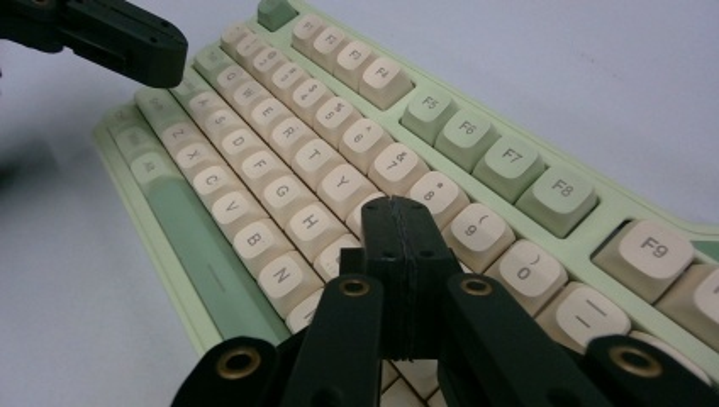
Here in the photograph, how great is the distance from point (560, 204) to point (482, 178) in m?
0.027

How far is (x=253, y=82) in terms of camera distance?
0.181 meters

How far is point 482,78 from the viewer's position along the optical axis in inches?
7.86

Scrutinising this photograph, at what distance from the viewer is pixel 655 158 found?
156 millimetres

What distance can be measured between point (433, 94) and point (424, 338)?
3.91 inches

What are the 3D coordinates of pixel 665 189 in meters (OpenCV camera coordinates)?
(0.124, -0.006, 0.148)

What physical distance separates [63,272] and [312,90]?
148mm

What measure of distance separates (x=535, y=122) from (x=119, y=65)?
7.24 inches

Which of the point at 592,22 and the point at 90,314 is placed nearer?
the point at 90,314

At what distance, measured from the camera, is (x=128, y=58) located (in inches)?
5.63

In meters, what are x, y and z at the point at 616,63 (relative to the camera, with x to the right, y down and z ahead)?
(0.133, -0.072, 0.189)

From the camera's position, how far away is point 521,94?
0.189 m

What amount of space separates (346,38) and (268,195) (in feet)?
0.292

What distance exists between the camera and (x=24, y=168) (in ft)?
0.733

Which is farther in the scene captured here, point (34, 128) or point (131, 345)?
point (34, 128)

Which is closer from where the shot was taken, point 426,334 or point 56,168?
point 426,334

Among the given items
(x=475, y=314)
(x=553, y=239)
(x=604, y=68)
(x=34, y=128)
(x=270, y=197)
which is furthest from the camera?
(x=34, y=128)

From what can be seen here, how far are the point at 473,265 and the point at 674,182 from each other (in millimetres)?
103

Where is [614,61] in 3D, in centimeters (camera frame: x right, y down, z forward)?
(13.3, -7.4, 19.0)

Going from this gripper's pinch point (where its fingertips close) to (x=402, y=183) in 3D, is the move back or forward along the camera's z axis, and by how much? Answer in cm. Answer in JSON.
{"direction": "forward", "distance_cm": 1.9}

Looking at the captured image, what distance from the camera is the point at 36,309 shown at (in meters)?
0.168

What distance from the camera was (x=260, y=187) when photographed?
14.7 centimetres

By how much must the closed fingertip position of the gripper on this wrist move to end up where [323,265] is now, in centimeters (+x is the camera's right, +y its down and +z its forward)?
(-2.1, 1.4, 1.1)

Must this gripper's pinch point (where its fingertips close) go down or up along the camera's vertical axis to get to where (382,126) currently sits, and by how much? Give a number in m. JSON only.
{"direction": "up", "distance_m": 0.039}

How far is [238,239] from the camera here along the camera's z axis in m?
0.135

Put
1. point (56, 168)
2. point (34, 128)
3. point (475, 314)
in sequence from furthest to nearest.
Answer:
point (34, 128) → point (56, 168) → point (475, 314)

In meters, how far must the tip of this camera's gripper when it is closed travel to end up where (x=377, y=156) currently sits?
0.036
